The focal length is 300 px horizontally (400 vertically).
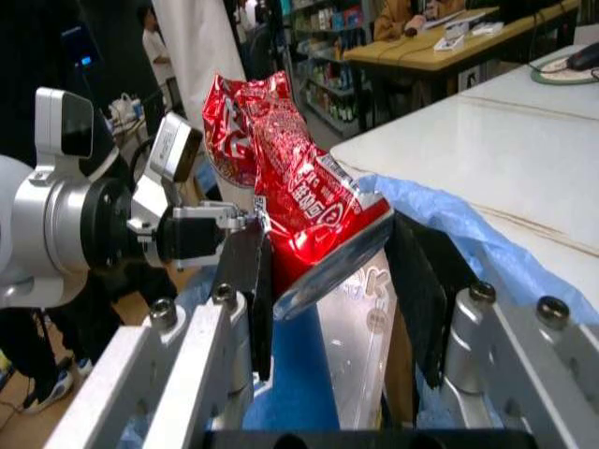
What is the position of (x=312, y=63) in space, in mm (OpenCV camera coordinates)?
(183, -1597, 3988)

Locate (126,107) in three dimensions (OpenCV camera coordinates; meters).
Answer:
(-1.633, -0.839, 2.859)

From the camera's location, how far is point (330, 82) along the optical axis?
10.936ft

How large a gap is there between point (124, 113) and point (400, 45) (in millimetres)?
2440

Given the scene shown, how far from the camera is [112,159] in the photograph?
1.152 meters

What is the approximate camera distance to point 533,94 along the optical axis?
74.7 centimetres

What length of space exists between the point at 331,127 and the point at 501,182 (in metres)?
3.057

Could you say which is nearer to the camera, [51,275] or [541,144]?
[51,275]

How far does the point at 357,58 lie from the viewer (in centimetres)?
209.3

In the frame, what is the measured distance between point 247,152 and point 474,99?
0.883 meters

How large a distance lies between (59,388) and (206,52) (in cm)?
156.8

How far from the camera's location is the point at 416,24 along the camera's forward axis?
78.94 inches

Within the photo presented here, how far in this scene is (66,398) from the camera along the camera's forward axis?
1632mm

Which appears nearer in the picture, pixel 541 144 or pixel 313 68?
pixel 541 144

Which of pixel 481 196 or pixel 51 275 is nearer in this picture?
pixel 51 275

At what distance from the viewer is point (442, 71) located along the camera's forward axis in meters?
1.331

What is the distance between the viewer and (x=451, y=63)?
1328 millimetres
